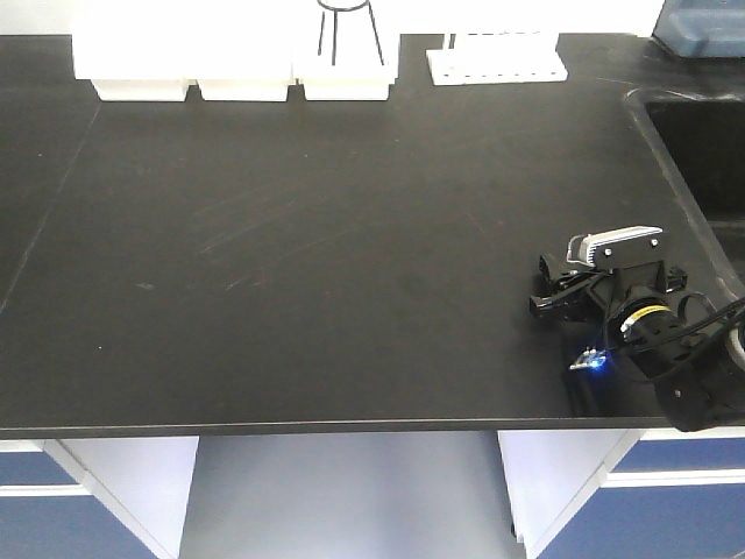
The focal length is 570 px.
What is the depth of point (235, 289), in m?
0.660
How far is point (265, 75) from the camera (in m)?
0.850
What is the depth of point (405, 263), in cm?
68.9
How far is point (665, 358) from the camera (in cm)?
48.5
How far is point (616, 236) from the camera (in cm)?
53.0
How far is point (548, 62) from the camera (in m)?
0.942
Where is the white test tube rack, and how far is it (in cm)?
(522, 56), 94.3 cm
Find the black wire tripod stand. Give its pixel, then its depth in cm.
(334, 23), 100.1 cm
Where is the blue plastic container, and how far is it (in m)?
(689, 28), 0.965 m
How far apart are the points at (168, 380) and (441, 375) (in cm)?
28.1
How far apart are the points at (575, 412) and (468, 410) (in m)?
0.106
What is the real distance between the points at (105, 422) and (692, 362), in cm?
52.2
